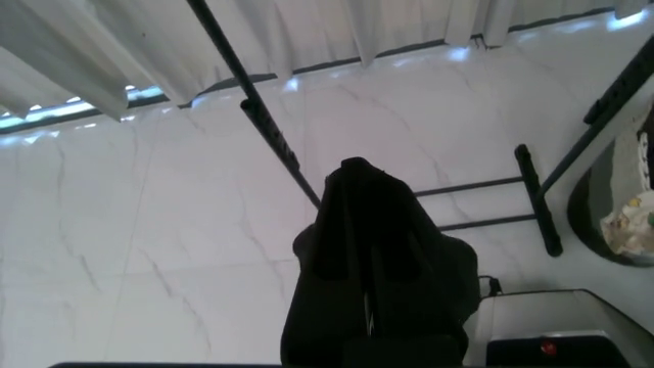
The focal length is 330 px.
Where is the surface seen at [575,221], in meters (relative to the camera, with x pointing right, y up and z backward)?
(0.787, -0.111, -1.040)

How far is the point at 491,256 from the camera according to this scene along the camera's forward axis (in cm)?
109.5

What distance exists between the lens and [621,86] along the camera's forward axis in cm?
65.0

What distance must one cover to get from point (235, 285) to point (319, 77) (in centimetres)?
99.8

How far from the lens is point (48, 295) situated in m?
1.392

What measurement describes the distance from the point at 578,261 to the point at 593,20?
103.2cm

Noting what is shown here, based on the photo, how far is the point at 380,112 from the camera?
4.658ft

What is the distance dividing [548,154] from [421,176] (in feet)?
1.482

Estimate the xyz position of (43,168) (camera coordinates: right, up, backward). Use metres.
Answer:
(-1.475, 0.094, -1.715)

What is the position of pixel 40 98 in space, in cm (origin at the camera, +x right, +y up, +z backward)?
(-151.1, 46.4, -173.8)

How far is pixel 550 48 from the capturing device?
1370 mm

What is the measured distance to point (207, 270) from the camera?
50.69 inches

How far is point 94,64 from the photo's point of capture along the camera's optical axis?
1.547 metres

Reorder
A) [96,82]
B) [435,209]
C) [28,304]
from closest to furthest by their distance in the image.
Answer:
1. [435,209]
2. [28,304]
3. [96,82]

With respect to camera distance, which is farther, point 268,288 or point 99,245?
point 99,245

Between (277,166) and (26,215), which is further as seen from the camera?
(26,215)

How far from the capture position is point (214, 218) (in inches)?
54.33

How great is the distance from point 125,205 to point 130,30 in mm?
752

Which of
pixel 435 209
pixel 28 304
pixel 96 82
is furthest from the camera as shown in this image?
pixel 96 82

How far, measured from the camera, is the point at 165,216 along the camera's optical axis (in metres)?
1.436

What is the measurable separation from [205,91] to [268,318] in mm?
1148

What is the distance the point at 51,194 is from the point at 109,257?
554 mm

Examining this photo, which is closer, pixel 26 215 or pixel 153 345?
pixel 153 345
